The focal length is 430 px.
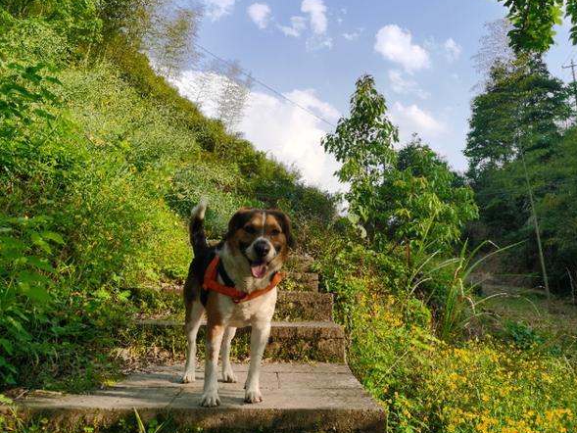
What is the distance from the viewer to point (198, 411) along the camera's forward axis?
2.25 m

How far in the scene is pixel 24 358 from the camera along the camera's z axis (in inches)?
104

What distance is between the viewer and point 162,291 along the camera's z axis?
4.13m

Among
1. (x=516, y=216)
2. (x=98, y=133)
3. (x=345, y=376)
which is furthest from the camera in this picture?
(x=516, y=216)

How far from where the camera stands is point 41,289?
1.98m

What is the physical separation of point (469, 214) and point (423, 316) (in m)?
2.10

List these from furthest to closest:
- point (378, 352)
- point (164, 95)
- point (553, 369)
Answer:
1. point (164, 95)
2. point (553, 369)
3. point (378, 352)

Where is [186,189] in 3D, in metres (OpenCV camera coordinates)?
(-1.57, -0.42, 6.66)

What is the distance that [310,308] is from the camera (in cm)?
412

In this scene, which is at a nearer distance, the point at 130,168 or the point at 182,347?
the point at 182,347

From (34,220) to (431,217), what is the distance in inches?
192

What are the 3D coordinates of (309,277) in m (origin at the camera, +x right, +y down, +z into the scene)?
(0.24, 0.70, 4.89)

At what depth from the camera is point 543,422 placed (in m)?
3.05

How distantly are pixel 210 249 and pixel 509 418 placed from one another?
2.39 m

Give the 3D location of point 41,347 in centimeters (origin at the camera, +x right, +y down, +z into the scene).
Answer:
(-145, 77, 257)

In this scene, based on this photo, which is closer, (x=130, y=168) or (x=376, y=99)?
(x=130, y=168)

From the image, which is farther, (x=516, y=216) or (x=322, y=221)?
(x=516, y=216)

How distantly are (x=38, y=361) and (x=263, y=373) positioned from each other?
142 centimetres

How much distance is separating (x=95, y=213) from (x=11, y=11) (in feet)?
33.3

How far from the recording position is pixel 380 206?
6.80 metres

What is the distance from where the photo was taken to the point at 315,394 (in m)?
2.60

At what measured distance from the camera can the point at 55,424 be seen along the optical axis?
2188 mm

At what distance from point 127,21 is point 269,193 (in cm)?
932
